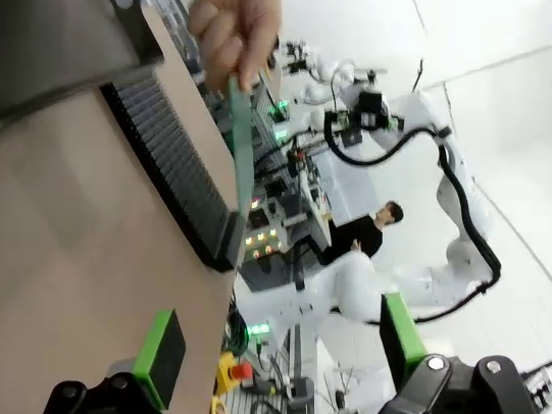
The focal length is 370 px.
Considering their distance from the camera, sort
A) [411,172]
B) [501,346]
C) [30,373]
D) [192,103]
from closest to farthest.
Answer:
[30,373] < [192,103] < [501,346] < [411,172]

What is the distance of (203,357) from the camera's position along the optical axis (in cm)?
54.1

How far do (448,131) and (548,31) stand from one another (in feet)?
15.035

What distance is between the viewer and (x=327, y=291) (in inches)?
37.36

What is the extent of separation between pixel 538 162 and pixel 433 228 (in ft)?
5.963

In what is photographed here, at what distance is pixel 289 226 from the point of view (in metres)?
3.146

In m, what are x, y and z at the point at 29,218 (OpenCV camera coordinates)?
(-0.250, 0.012, 0.317)

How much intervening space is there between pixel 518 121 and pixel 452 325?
3.109m

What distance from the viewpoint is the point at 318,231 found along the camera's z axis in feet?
9.638

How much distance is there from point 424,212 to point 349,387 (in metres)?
3.659

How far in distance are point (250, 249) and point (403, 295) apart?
2.304 meters

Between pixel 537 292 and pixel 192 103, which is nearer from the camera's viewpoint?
pixel 192 103

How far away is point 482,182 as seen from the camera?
4.347 metres

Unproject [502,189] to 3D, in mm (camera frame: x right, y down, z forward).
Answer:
(2853, -222, 4057)

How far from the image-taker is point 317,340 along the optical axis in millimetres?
1370

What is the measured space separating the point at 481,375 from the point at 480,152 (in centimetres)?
532.5

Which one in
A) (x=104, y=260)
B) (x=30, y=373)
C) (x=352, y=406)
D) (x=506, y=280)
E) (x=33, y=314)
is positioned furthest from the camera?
(x=506, y=280)

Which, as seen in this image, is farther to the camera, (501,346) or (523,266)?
(523,266)

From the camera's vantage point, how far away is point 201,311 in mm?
588

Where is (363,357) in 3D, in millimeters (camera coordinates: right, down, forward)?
(829, 1415, 3224)

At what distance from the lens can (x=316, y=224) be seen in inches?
114.39

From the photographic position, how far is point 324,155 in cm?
268.9

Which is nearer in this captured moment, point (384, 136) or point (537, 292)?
point (384, 136)
